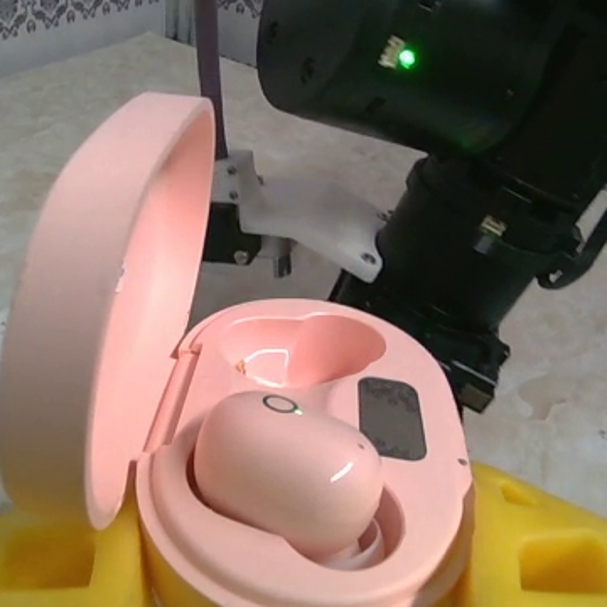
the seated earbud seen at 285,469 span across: 1.3 cm.
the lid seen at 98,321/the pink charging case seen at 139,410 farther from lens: The pink charging case.
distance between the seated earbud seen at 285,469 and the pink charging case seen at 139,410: 2.2 cm.
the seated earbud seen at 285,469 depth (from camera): 6.8 cm.
